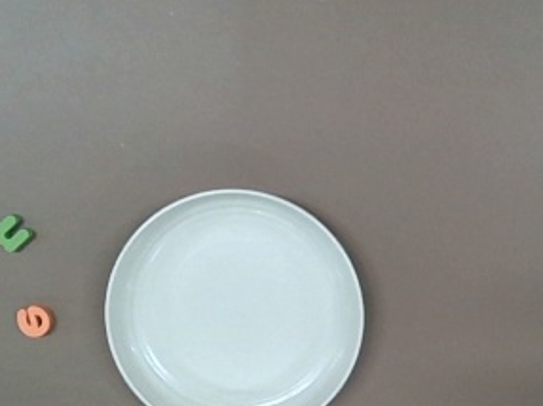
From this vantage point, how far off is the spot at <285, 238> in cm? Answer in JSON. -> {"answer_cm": 57.3}
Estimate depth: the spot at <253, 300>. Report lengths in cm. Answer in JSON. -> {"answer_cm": 58.4}
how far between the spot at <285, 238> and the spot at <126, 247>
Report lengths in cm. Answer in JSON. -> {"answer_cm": 12.1}
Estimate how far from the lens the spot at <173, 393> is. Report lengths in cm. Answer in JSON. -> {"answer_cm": 59.6}
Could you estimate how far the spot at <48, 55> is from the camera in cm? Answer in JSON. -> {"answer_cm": 58.7}
